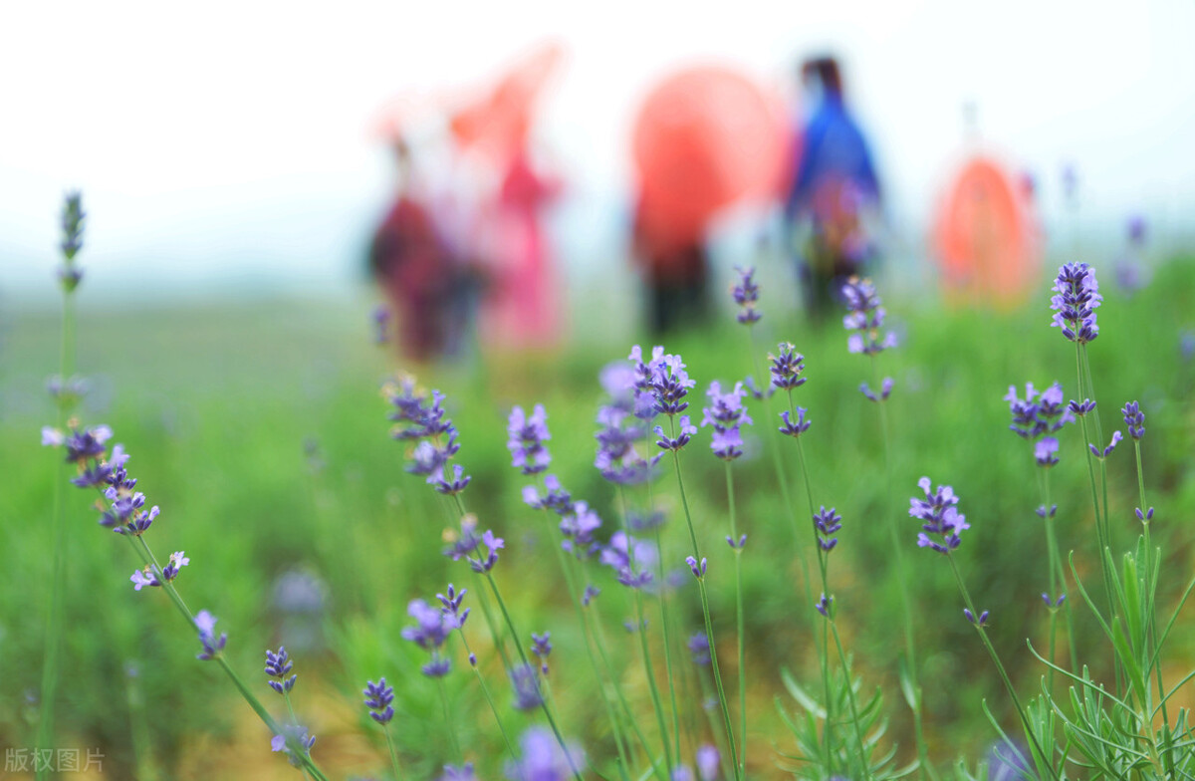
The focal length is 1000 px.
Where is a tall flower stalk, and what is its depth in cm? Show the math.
Position in the image: (66, 408)
Edges: (42, 776), (76, 192)
Size in pixels = sqrt((76 - 42)**2 + (776 - 192)**2) = 585 px
True size ~ 26.5 cm
Distance = focal length * true size / size in pixels = 1000 * 26.5 / 585 = 45.3 cm
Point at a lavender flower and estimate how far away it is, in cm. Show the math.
Position in the image: (938, 517)
Edges: (926, 477), (948, 554)
Size in pixels = sqrt((948 - 926)**2 + (554 - 477)**2) = 80 px
True size ~ 3.2 cm
Distance = focal length * true size / size in pixels = 1000 * 3.2 / 80 = 40.0 cm
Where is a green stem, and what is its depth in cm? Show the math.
Position in the image: (903, 586)
Edges: (874, 357), (928, 776)
Size in pixels = sqrt((928 - 874)**2 + (776 - 357)**2) = 422 px
True size ~ 18.0 cm
Distance = focal length * true size / size in pixels = 1000 * 18.0 / 422 = 42.7 cm
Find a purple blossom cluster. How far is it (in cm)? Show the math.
Position in the image: (426, 435)
Edges: (399, 381), (455, 493)
Size in pixels = sqrt((455 - 399)**2 + (493 - 381)**2) = 125 px
True size ~ 5.2 cm
Distance = focal length * true size / size in pixels = 1000 * 5.2 / 125 = 41.6 cm
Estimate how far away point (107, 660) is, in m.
0.71
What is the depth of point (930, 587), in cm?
68.0
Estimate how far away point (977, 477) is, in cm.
68.7
